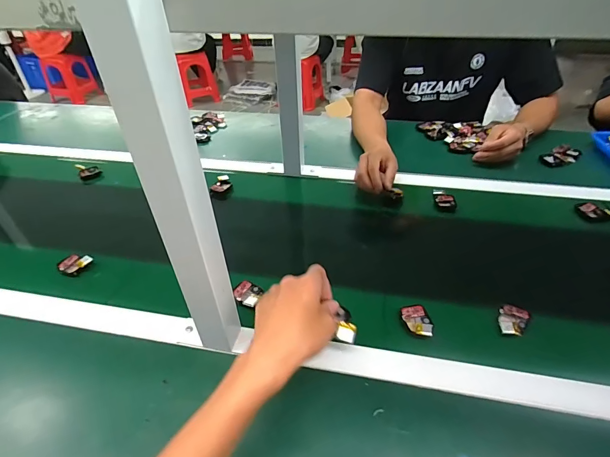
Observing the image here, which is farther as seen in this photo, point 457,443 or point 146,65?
point 457,443

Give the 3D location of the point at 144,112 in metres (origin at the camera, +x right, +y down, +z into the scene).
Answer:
(-0.119, -0.086, 0.265)

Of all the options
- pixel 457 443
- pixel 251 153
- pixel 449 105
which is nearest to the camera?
pixel 457 443

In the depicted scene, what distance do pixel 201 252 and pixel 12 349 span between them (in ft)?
3.804

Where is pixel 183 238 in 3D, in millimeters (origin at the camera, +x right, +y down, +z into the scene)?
(-117, 10, 343)

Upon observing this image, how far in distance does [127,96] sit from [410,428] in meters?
0.420

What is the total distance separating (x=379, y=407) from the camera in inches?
15.86

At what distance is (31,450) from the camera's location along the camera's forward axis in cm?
113.5

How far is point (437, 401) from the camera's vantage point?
0.408m

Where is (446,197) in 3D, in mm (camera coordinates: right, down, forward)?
(277, -60, 699)

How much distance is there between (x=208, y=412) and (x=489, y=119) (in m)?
2.572

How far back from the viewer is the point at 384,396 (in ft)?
1.353

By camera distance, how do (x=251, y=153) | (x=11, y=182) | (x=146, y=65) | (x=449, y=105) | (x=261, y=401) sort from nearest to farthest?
(x=146, y=65) → (x=261, y=401) → (x=251, y=153) → (x=449, y=105) → (x=11, y=182)

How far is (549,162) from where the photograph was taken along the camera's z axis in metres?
0.806

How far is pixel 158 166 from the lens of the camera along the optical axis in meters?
0.294

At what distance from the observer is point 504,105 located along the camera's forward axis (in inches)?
84.01

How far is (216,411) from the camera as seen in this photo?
28.4cm

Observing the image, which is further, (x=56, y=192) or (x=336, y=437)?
(x=56, y=192)

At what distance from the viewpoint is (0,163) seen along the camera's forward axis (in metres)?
1.477

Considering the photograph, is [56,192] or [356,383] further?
[56,192]

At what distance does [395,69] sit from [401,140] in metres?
0.194

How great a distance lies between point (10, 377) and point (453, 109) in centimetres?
157.1

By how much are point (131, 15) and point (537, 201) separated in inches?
28.46
